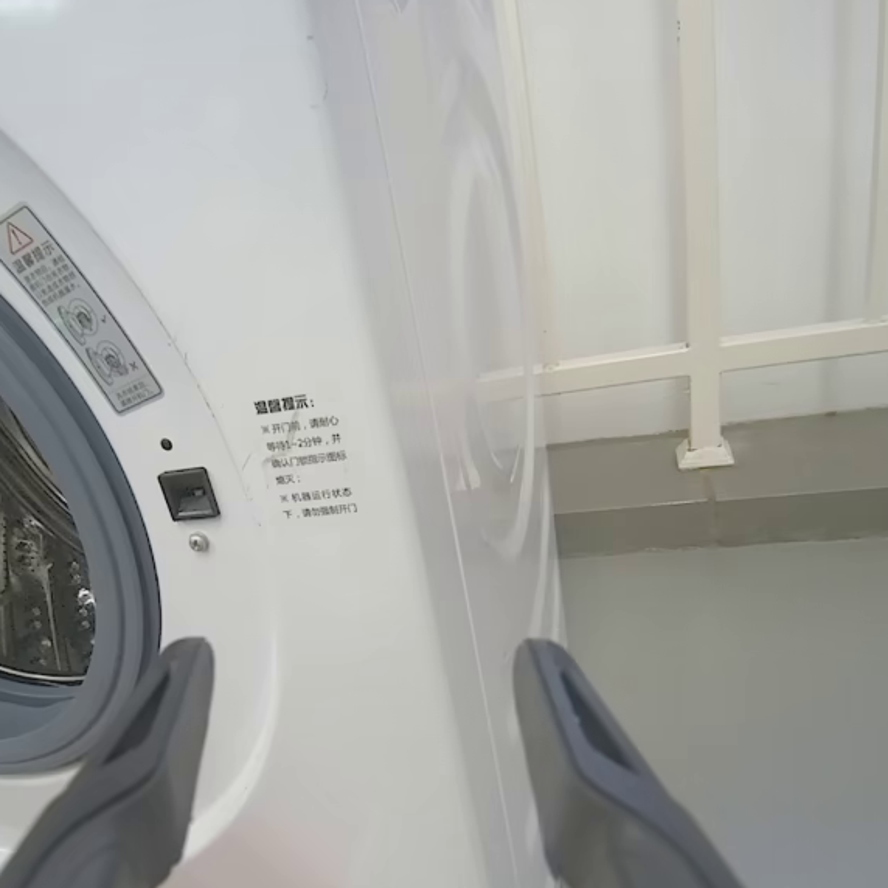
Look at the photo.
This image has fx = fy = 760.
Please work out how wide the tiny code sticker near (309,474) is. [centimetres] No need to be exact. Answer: 3 centimetres
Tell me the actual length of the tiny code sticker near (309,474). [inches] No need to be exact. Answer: 2 inches
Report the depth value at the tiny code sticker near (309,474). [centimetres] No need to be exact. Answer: 26 centimetres
